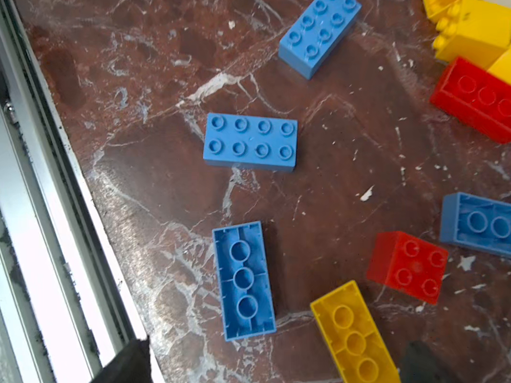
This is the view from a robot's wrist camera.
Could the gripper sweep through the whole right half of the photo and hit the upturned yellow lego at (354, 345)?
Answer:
Yes.
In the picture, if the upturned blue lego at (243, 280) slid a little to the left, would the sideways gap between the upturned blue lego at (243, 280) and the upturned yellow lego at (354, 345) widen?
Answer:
Yes.
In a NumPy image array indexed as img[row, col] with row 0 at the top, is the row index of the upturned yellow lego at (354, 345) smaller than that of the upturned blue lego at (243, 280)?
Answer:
No.
